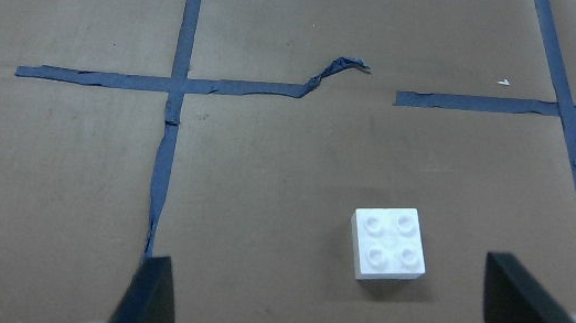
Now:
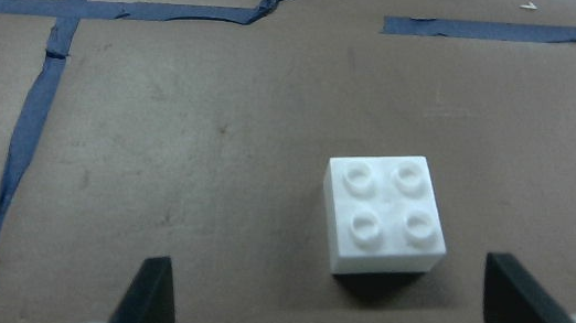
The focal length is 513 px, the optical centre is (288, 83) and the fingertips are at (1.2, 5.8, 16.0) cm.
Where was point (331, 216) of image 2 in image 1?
[355, 247]
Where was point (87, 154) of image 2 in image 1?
[200, 197]
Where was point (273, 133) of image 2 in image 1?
[318, 183]
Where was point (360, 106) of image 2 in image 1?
[376, 163]
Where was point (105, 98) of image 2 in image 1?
[207, 156]
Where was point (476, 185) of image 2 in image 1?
[450, 221]
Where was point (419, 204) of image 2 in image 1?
[411, 241]
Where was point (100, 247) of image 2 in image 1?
[214, 259]
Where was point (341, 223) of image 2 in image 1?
[362, 252]
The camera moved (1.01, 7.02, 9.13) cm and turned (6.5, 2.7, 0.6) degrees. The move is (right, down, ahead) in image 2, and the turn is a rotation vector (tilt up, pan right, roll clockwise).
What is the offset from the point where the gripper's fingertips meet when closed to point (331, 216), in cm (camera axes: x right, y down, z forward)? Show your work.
Same point in image 1: (355, 247)
Lens distortion: small
Corrected for the turn = (355, 247) rotated by (-6.5, -2.7, -0.6) degrees = (335, 312)
Parallax in y = 312 - 216 = 96 px
Pixels from centre = 312 - 83 = 229 px
Depth = (focal length * move down - pixels from centre * move ahead) / parallax = (513 * 7.02 - 229 * 9.13) / 96 = (3601.26 - 2090.77) / 96 = 1510.49 / 96 = 15.7 cm
Right of the camera = (x - centre x) * depth / focal length = (331 - 288) * 15.7 / 513 = 1.3 cm
Down from the camera = (y - centre y) * depth / focal length = (216 - 83) * 15.7 / 513 = 4.1 cm
From the fingertips = (right, down, depth) - fingertips = (1.3, 4.1, 15.7) - (1.2, 5.8, 16.0) = (0.1, -1.7, -0.3) cm
Between the fingers? maybe
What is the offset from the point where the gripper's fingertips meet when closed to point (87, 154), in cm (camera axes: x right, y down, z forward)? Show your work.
Same point in image 1: (200, 197)
Lens distortion: small
Corrected for the turn = (200, 197) rotated by (-6.5, -2.7, -0.6) degrees = (173, 262)
Parallax in y = 262 - 154 = 108 px
Pixels from centre = 262 - 83 = 179 px
Depth = (focal length * move down - pixels from centre * move ahead) / parallax = (513 * 7.02 - 179 * 9.13) / 108 = (3601.26 - 1634.27) / 108 = 1966.99 / 108 = 18.2 cm
Right of the camera = (x - centre x) * depth / focal length = (87 - 288) * 18.2 / 513 = -7.1 cm
Down from the camera = (y - centre y) * depth / focal length = (154 - 83) * 18.2 / 513 = 2.5 cm
From the fingertips = (right, down, depth) - fingertips = (-7.1, 2.5, 18.2) - (1.2, 5.8, 16.0) = (-8.3, -3.3, 2.2) cm
Between the fingers? no
